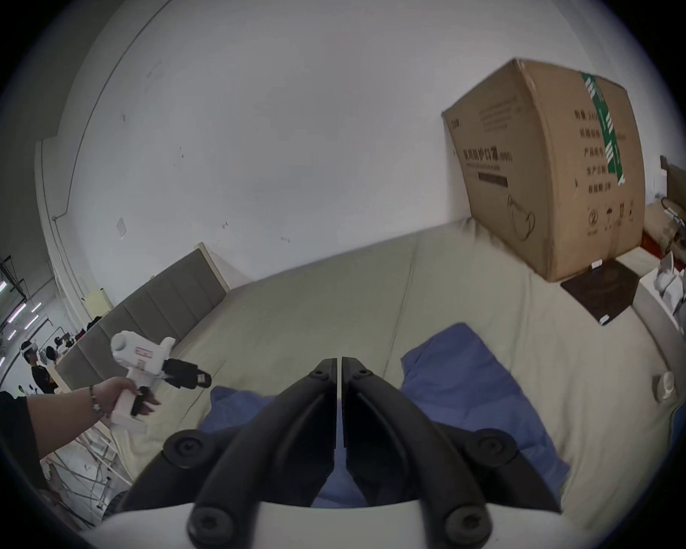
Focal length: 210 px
What depth does the camera see the spot at (x=445, y=405) at? -> 25.7 cm
What's the distance between the spot at (x=510, y=243) and the spot at (x=289, y=336)? -> 72.7 cm
Tell me the distance from the viewpoint to the spot at (x=232, y=268). -> 124.0 cm
Depth of the spot at (x=500, y=282) from the viewer? -> 42.7 cm
depth from camera for the spot at (x=256, y=104) -> 75.3 cm
What depth would a depth sensor at the camera report for the spot at (x=510, y=243)? -> 53.1 cm
camera to the spot at (x=268, y=132) distance pls -> 82.2 cm
